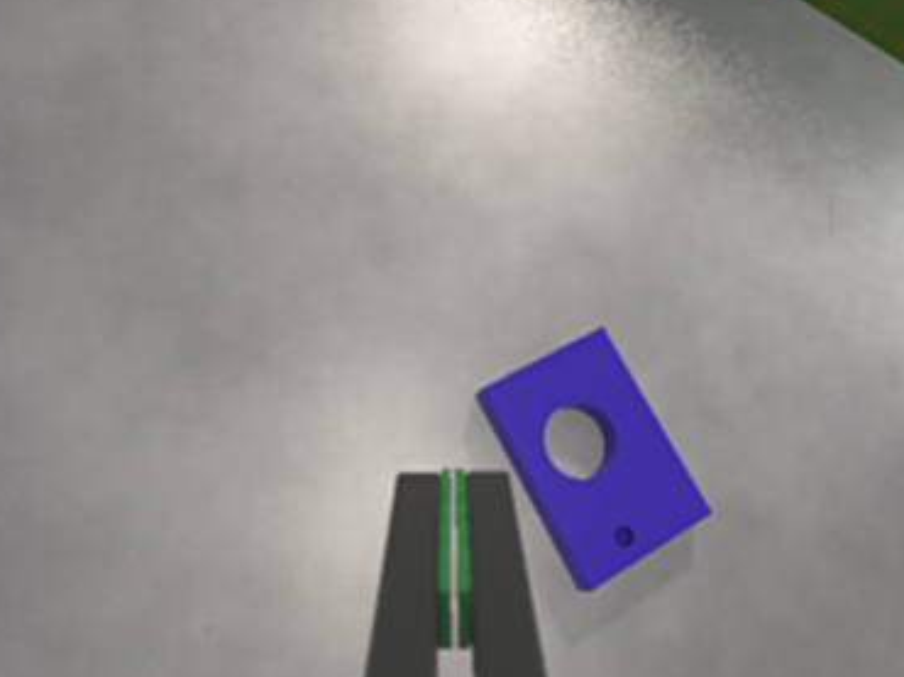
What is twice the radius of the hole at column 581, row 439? 0.03 m
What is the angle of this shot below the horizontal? 72 deg
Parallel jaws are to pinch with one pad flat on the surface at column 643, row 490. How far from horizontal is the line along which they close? 90 deg
